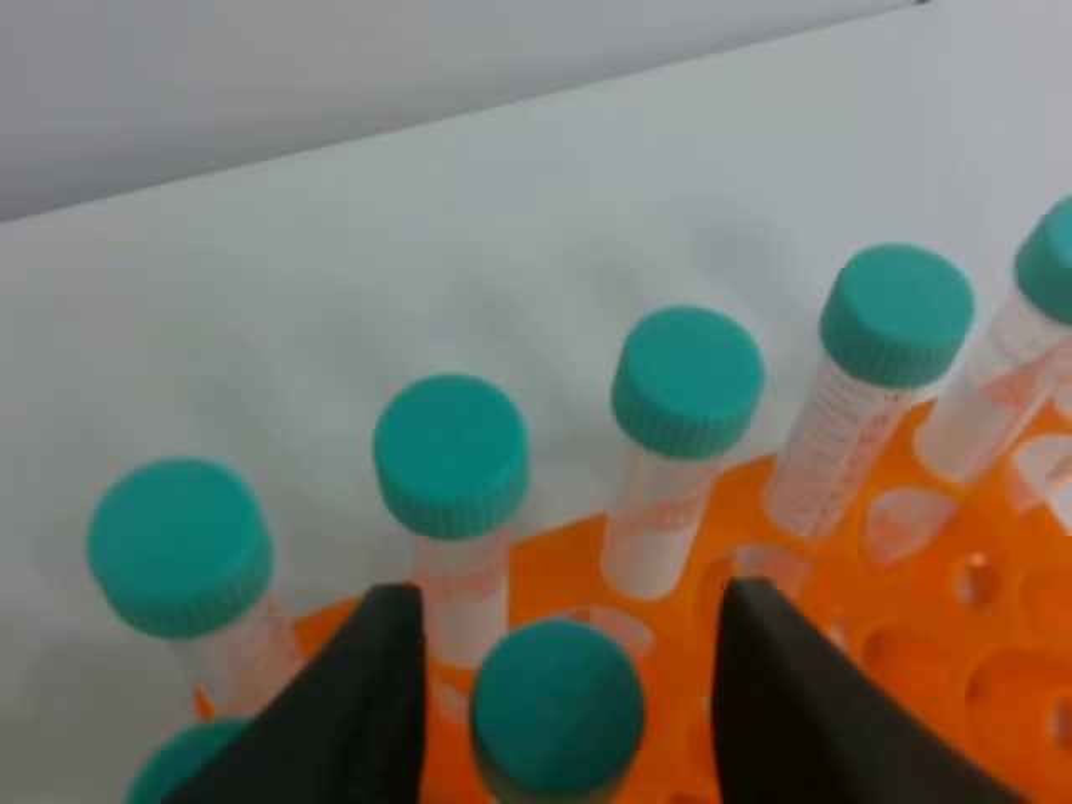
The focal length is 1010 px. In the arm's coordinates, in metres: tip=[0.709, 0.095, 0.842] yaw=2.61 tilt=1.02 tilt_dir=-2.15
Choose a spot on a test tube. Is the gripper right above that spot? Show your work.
Test tube: at (558, 724)
Where the gripper would land: (573, 655)
Error right in the image ≈ -0.003 m
Error up in the image ≈ -0.012 m
Image right, in the arm's axes = (cos(yaw), sin(yaw)) = (cos(2.61), sin(2.61)) = (-0.862, 0.507)
Image up, in the arm's axes = (-sin(yaw), cos(yaw)) = (-0.507, -0.862)
Move = error right × image right + error up × image up = -0.003 × (-0.862, 0.507) + (-0.012) × (-0.507, -0.862) = (0.009, 0.009) m
Goal = tip + move = (0.709, 0.095) + (0.009, 0.009) = (0.718, 0.104) m
Distance to move = √(0.009² + 0.009²) = 0.013 m
Lined up (within 0.02 m)? 0.013 < 0.02, so yes
